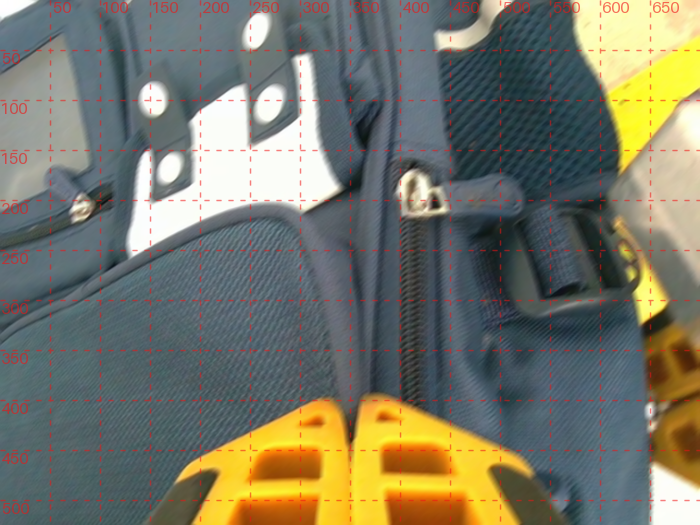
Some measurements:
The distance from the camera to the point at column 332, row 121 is 13.4 cm.
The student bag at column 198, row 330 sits 11.6 cm from the camera.
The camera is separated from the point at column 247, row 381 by 10.8 cm.
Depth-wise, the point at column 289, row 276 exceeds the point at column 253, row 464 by 4.2 cm.
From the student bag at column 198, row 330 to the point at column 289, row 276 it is 3.1 cm.
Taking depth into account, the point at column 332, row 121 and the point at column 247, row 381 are 8.2 cm apart.
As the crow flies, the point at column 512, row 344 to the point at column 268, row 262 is 7.3 cm.
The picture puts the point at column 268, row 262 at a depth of 11.1 cm.
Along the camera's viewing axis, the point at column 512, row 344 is 12.2 cm out.
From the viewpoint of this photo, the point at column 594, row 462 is 10.9 cm away.
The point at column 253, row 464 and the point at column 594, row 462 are 9.1 cm apart.
